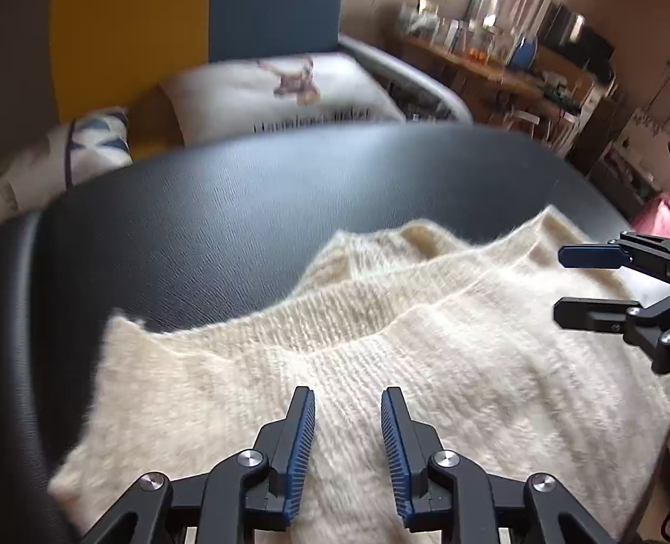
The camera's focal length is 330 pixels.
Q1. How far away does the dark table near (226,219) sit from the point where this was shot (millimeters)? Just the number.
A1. 246

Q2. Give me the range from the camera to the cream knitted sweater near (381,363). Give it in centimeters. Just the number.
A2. 16.0

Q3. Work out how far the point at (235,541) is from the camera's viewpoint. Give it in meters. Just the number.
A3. 0.046

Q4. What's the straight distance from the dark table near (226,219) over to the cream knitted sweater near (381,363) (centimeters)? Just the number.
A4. 16.3

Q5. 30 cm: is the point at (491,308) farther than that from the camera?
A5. nope

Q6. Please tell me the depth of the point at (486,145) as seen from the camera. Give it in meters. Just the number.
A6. 0.454

